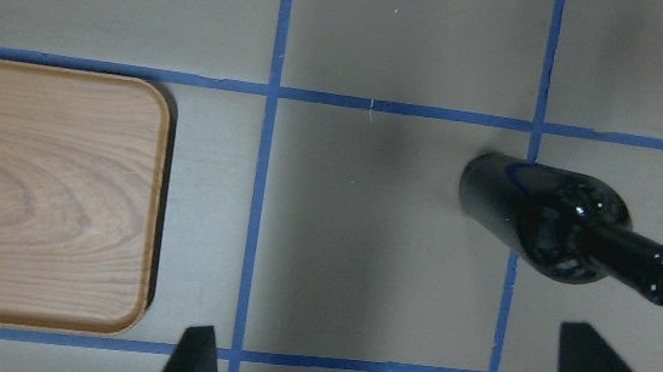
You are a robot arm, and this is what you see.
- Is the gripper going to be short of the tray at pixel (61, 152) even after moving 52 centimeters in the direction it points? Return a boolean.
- False
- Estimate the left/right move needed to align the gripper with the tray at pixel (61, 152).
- For the fingers to line up with the tray at pixel (61, 152), the hand should shift 249 millimeters left.
